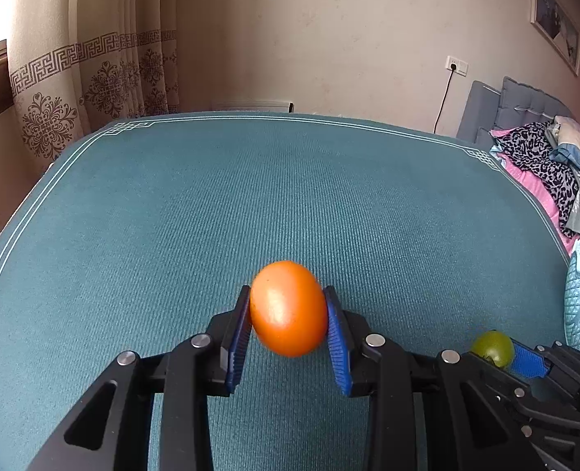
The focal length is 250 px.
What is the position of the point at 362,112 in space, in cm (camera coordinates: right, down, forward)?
(40.5, -67.9, 124.7)

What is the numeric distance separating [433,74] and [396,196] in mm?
1406

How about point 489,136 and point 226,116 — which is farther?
point 489,136

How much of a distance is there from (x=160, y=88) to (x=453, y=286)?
1.009 m

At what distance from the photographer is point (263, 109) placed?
120.3 centimetres

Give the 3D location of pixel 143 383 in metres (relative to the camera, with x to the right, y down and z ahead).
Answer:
(-0.048, 0.049, 0.062)

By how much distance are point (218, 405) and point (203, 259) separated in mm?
97

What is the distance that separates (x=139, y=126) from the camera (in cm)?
31.6

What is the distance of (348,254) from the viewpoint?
18.5cm

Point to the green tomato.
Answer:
[493,348]

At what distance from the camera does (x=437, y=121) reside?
1.280 meters

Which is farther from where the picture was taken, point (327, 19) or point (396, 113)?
point (396, 113)

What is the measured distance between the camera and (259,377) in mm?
120

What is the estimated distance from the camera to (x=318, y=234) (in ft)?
0.643

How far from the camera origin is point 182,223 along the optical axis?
0.187 meters

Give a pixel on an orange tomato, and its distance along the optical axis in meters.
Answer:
(289, 308), 0.098 meters

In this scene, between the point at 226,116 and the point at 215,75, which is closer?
the point at 226,116

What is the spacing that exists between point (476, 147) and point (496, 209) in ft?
0.804

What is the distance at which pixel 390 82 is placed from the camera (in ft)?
3.656

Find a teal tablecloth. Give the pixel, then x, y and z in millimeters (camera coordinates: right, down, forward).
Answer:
(248, 208), at (-35, -23, 207)
